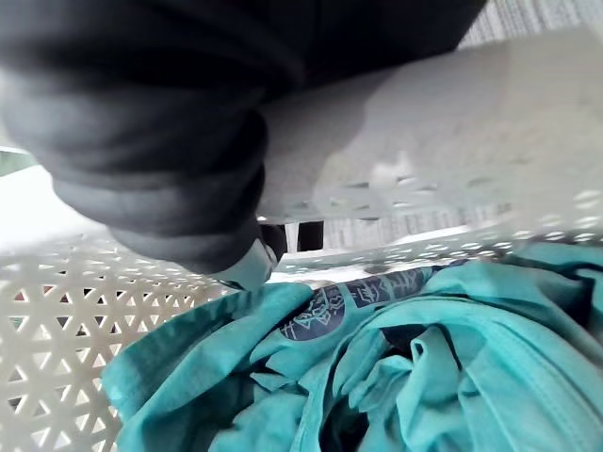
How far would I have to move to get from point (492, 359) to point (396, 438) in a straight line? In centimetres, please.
5.5 cm.
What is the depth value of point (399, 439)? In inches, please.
5.0 in.
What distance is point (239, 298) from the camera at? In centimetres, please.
18.8 cm.
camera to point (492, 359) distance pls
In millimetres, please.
123 mm.
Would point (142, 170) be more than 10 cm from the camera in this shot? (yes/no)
No.
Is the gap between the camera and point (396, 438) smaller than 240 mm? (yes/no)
Yes.
